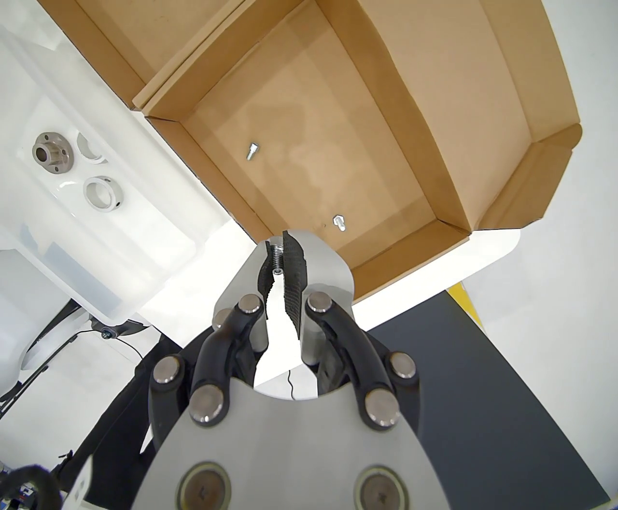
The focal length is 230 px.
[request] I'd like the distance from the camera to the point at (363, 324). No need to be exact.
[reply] approx. 0.40m
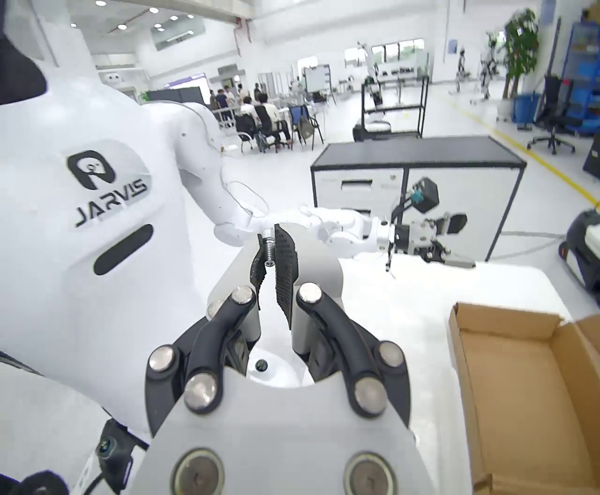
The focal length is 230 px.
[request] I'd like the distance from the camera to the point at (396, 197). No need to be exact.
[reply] approx. 0.89m
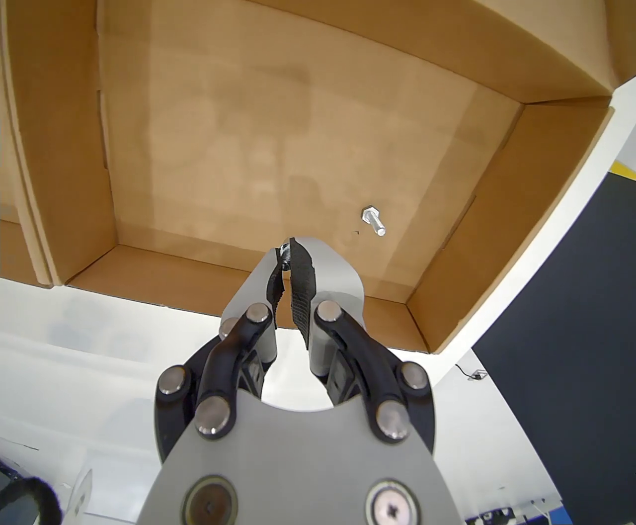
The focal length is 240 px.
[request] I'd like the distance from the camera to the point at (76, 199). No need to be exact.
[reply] approx. 0.17m
